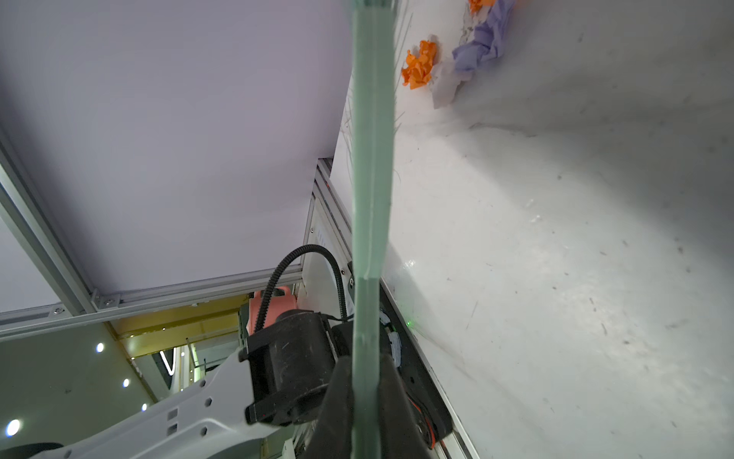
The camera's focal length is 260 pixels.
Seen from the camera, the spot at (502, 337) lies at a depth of 18.2 centimetres.
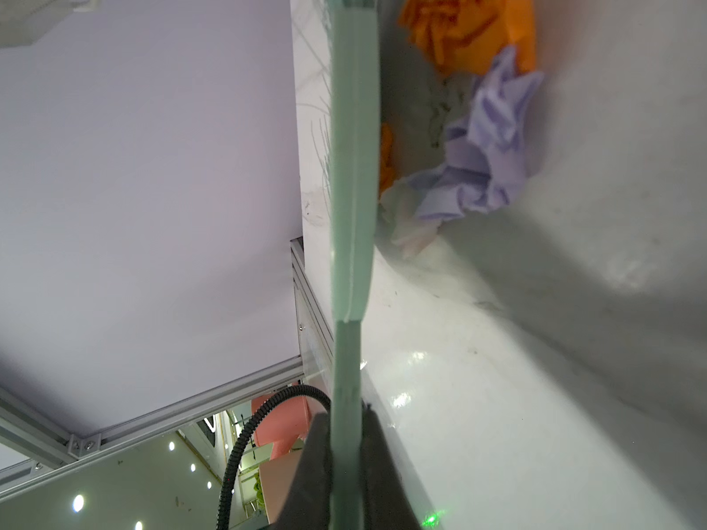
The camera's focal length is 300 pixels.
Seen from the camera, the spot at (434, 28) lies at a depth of 7.8 centimetres.
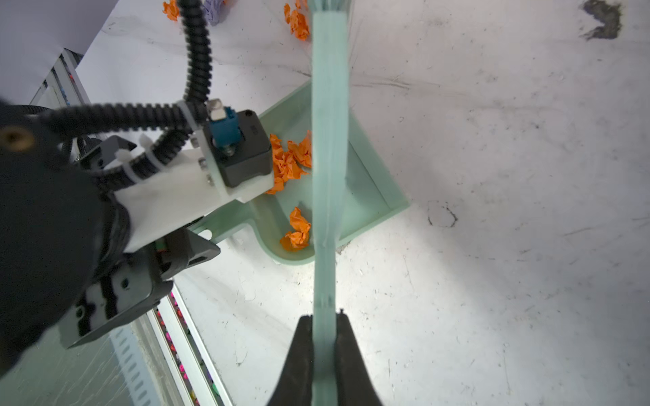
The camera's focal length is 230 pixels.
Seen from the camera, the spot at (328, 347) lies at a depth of 7.4 centimetres.
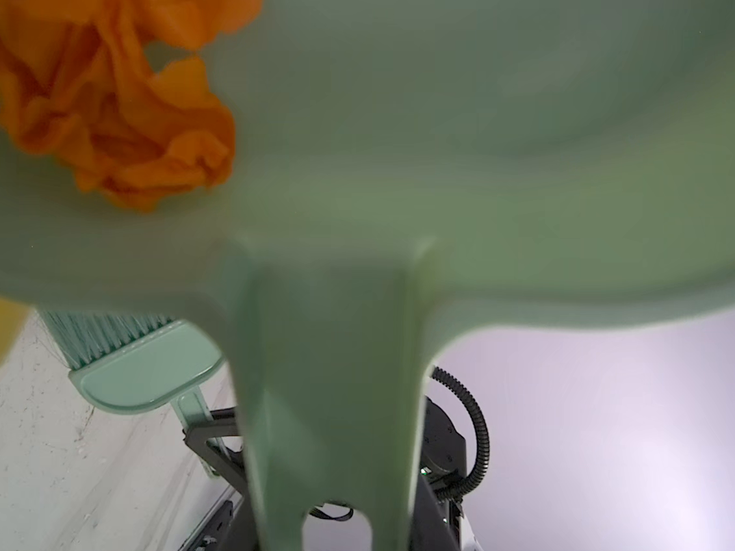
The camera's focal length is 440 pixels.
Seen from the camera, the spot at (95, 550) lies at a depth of 44.4 centimetres.
